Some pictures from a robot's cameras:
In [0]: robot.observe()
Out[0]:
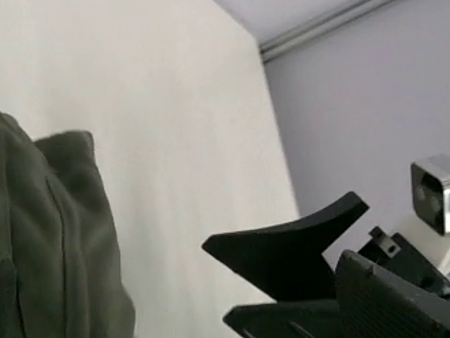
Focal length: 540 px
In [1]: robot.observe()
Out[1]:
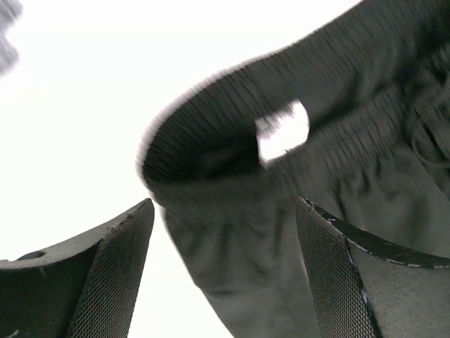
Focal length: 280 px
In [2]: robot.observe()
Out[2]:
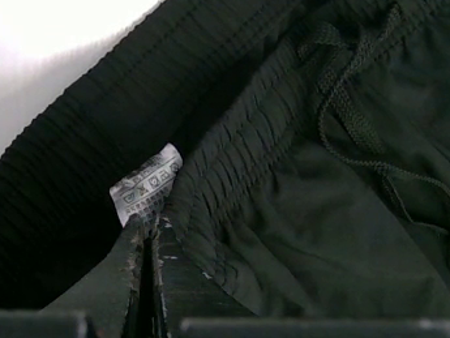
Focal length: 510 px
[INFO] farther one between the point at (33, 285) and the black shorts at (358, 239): The black shorts at (358, 239)
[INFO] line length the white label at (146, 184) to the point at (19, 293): 2 inches
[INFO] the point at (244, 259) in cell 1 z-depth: 8 inches
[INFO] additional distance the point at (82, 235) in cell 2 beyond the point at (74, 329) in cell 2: 6 inches
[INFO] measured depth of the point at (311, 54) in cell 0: 41 inches
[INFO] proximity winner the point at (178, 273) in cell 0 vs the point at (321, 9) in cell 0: The point at (178, 273) in cell 0
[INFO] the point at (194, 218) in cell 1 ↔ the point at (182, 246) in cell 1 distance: 1 inch
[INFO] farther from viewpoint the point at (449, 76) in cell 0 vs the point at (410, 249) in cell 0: The point at (449, 76) in cell 0
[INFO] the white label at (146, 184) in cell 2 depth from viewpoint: 7 inches
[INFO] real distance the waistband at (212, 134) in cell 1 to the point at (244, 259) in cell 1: 4 inches
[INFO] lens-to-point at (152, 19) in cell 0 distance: 26 inches
